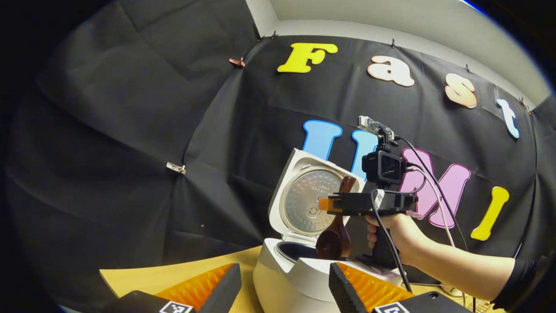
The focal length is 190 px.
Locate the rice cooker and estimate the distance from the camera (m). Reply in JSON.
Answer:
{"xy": [296, 294], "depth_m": 0.183}

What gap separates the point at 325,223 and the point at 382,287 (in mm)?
421

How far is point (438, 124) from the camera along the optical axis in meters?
0.605

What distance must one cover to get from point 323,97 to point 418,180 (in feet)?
1.845

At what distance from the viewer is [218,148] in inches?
33.59

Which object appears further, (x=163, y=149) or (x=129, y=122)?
(x=163, y=149)

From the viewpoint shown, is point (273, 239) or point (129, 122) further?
point (129, 122)

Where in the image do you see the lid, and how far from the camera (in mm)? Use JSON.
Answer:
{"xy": [306, 196], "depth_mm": 469}

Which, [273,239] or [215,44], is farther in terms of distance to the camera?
[215,44]

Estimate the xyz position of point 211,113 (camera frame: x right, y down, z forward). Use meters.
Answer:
(-0.318, -0.239, 0.854)

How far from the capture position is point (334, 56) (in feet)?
2.856

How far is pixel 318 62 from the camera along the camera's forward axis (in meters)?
0.873

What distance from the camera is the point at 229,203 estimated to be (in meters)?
0.813

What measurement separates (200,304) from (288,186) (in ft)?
1.311

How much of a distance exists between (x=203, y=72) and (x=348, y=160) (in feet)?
2.493

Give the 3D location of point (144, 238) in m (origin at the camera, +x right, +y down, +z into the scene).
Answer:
(-0.527, 0.334, 0.537)

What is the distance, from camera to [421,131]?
626mm

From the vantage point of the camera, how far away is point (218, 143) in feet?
2.806

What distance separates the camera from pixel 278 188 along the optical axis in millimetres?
454
